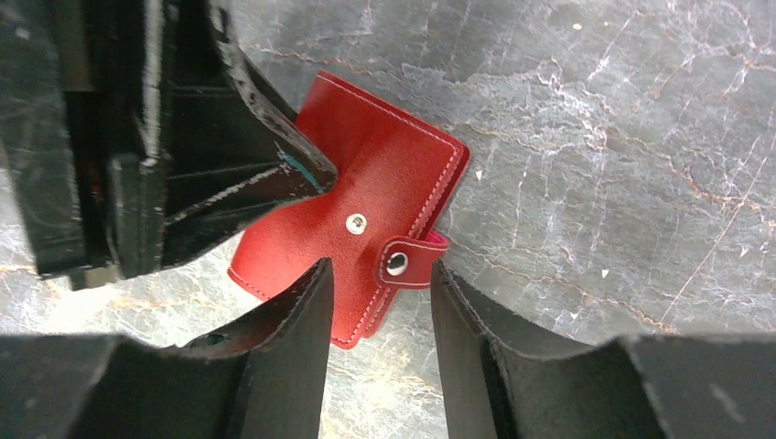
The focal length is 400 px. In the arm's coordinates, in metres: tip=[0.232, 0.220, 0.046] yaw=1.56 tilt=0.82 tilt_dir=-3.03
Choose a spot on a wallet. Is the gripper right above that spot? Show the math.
Wallet: pixel (362, 226)
Where the gripper would land: (387, 257)
Gap right in the image ≈ -0.011 m
Gap up in the image ≈ 0.013 m
Image right, in the arm's axes = (cos(yaw), sin(yaw)) = (cos(1.56), sin(1.56)) = (0.011, 1.000)
Image up, in the arm's axes = (-sin(yaw), cos(yaw)) = (-1.000, 0.011)
Move = gap right * image right + gap up * image up = -0.011 * (0.011, 1.000) + 0.013 * (-1.000, 0.011) = (-0.013, -0.011) m
New position = tip + move = (0.232, 0.220) + (-0.013, -0.011) = (0.219, 0.209) m
Length of the move = sqrt((-0.013)^2 + (-0.011)^2) = 0.017 m
Lined up (within 0.02 m)? 0.017 < 0.02, so yes
